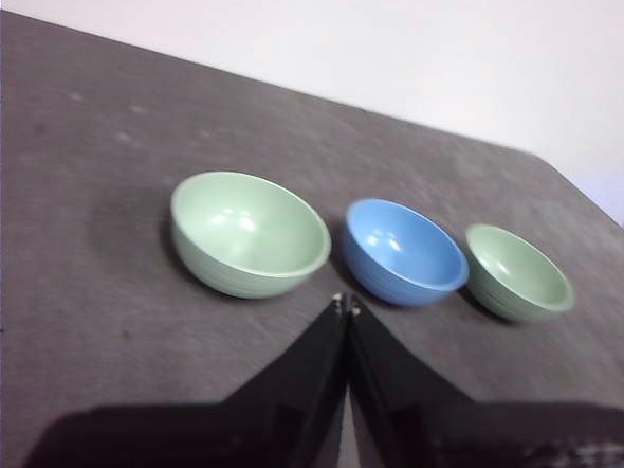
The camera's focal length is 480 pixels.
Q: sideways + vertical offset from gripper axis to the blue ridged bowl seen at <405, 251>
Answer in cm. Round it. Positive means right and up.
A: 7, -16
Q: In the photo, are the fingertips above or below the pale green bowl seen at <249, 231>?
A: below
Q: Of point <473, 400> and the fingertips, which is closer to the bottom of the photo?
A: point <473, 400>
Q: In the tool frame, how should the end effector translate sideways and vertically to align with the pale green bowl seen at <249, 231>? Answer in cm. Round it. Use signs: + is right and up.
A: -9, -10
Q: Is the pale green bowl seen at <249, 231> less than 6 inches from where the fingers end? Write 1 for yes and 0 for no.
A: 0
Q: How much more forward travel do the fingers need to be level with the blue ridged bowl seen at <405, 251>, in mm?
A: 378
